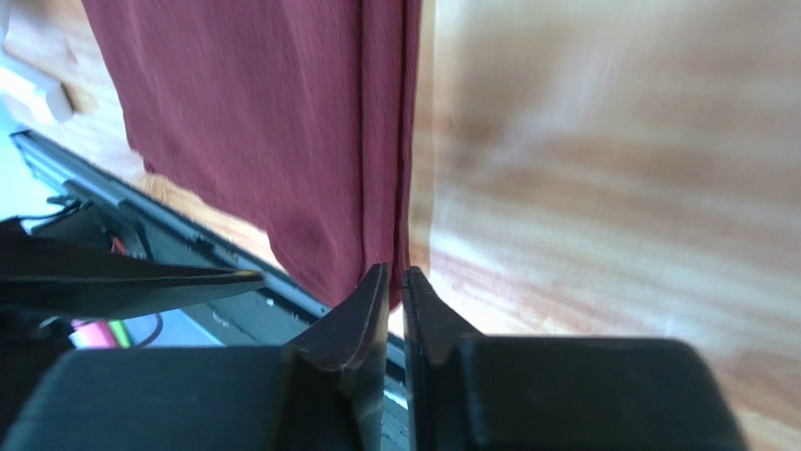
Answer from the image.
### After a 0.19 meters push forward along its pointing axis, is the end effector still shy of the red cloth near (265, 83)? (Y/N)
N

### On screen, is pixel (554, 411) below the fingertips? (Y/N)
Y

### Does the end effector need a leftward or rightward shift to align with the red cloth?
left

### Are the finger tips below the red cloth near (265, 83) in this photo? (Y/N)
Y

